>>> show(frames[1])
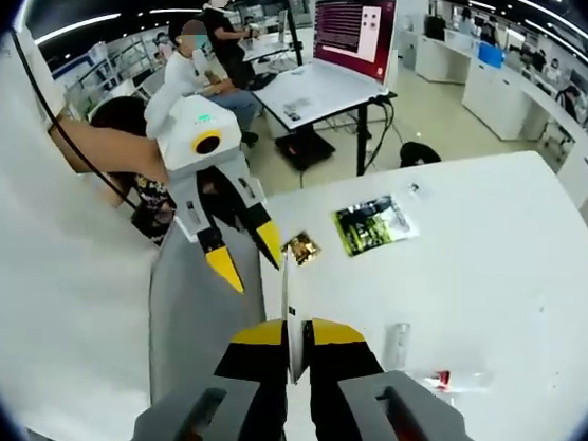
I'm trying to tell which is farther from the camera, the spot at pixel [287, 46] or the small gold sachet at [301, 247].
The spot at pixel [287, 46]
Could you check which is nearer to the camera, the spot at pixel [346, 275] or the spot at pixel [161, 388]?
The spot at pixel [161, 388]
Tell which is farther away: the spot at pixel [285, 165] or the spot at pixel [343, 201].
The spot at pixel [285, 165]
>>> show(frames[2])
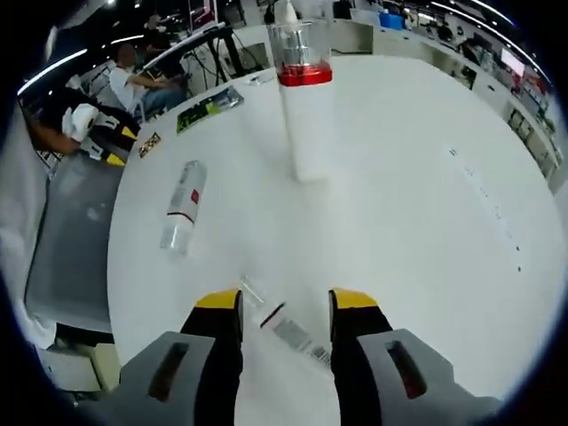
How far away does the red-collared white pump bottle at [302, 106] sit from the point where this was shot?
Roughly 12.6 centimetres
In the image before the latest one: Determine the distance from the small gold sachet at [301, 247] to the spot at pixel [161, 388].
Roughly 35.7 centimetres
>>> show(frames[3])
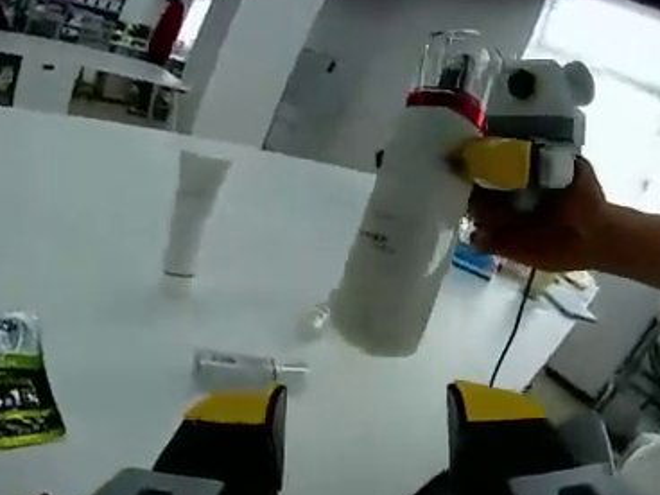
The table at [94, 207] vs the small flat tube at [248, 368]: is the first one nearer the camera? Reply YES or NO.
NO
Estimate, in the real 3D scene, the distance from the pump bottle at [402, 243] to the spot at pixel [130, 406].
Roughly 28.9 centimetres
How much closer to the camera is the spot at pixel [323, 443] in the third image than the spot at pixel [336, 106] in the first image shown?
7.4 centimetres
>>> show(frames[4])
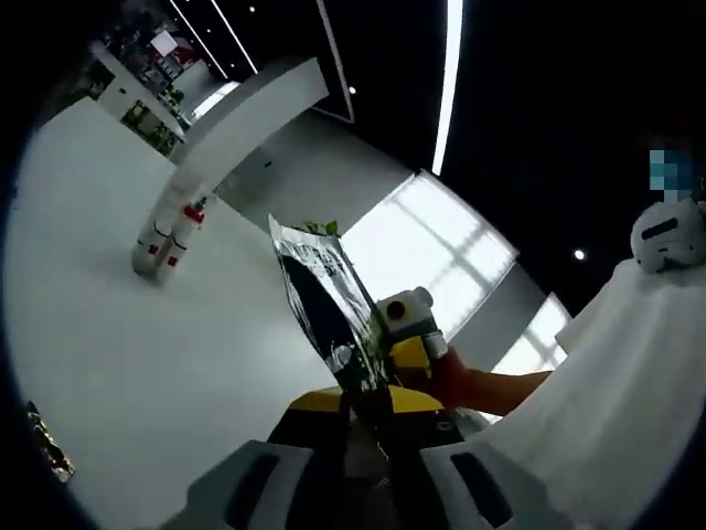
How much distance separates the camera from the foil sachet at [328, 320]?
Roughly 10.9 centimetres
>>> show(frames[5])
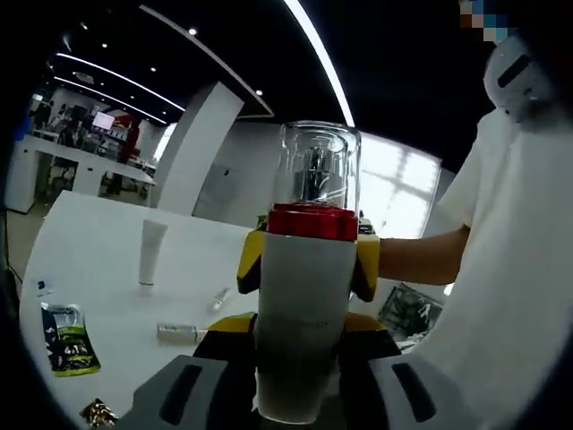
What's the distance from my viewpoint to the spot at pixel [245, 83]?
Roughly 224.3 centimetres
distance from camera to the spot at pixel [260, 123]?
Roughly 334.2 centimetres
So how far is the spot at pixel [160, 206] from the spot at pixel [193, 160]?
Roughly 85.5 centimetres
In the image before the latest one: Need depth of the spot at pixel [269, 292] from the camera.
Roughly 72.8 centimetres
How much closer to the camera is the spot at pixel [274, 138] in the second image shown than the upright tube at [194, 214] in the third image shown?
16.2 centimetres
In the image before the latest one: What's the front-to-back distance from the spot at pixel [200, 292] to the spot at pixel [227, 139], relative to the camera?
Roughly 159.3 centimetres
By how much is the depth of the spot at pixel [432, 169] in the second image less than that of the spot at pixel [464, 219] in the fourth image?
242.5 centimetres
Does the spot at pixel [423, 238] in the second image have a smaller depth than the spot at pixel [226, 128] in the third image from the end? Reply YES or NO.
YES
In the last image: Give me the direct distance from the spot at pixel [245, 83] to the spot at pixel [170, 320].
Roughly 313.4 centimetres
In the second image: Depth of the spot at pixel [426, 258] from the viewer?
Roughly 15.0 centimetres
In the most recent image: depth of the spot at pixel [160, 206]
Roughly 229.5 centimetres
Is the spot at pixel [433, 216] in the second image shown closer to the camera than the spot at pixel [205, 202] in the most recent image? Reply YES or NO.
YES
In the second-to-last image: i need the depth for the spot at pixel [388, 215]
Roughly 272.6 centimetres
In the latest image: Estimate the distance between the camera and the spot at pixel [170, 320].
Roughly 31.2 centimetres
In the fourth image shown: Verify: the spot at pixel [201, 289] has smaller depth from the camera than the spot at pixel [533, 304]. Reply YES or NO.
YES
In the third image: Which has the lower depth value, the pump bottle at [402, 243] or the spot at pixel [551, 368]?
The pump bottle at [402, 243]
